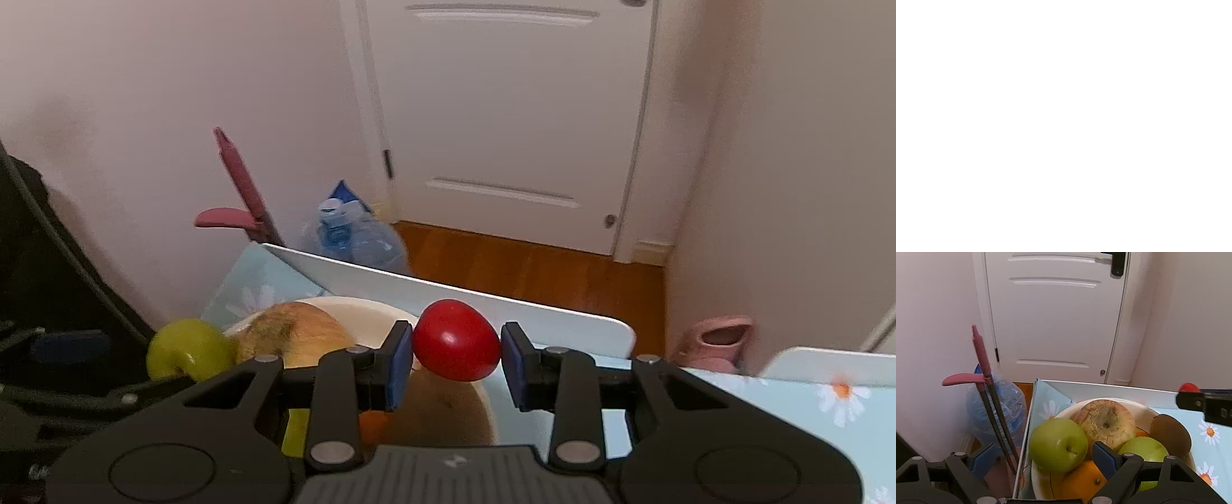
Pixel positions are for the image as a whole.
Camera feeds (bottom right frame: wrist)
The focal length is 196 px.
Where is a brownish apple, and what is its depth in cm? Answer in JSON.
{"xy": [1104, 424], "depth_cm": 19.2}
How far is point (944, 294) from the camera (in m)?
0.660
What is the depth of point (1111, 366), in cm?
125.6
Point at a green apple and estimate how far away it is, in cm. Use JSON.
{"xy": [1057, 445], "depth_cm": 16.1}
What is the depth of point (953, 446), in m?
0.898
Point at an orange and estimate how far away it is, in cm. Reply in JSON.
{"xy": [1083, 479], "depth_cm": 16.1}
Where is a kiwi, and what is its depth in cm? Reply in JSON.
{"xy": [1170, 434], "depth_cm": 19.2}
